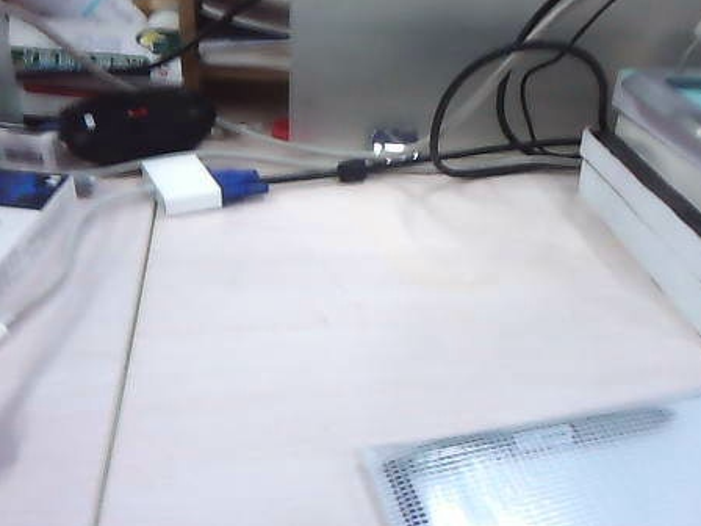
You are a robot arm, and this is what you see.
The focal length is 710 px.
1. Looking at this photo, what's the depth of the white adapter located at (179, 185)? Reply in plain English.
Relative to the camera, the white adapter located at (179, 185) sits at a depth of 49.4 cm.
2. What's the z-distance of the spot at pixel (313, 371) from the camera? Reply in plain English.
In camera coordinates, the spot at pixel (313, 371) has a depth of 35.5 cm.
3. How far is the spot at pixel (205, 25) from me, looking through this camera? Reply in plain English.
The spot at pixel (205, 25) is at a depth of 59.0 cm.
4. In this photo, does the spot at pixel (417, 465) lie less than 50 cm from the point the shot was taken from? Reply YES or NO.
YES
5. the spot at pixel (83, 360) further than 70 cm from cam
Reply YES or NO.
NO
